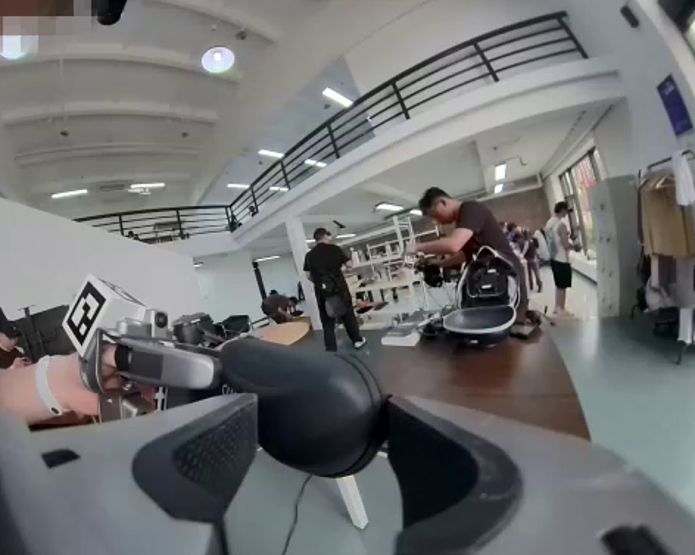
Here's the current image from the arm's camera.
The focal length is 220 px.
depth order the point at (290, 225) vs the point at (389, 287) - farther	The point at (290, 225).
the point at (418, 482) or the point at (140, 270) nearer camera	The point at (418, 482).
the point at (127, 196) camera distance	4.4 m.
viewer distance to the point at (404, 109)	2.8 m.
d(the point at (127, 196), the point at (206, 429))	7.8 m.
